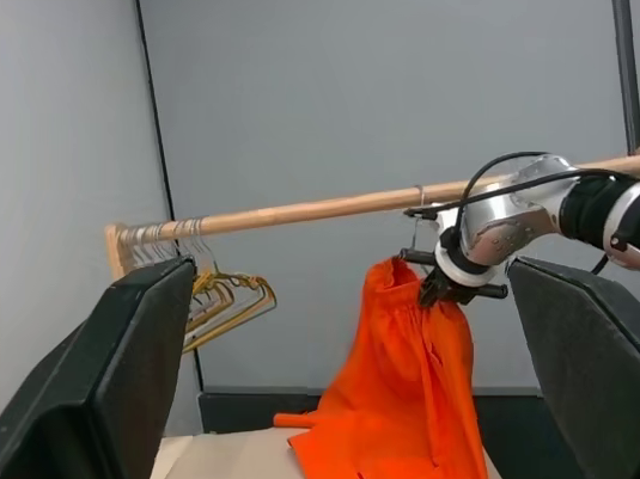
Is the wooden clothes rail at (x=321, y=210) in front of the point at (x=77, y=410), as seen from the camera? no
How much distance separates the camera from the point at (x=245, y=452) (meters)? The depth is 0.628 meters.
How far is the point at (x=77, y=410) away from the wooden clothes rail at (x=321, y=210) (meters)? roughly 0.634 meters
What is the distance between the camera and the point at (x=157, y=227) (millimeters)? About 723 millimeters.
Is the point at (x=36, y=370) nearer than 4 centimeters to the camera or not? no
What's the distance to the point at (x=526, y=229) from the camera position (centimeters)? It's about 44.0 centimeters away.
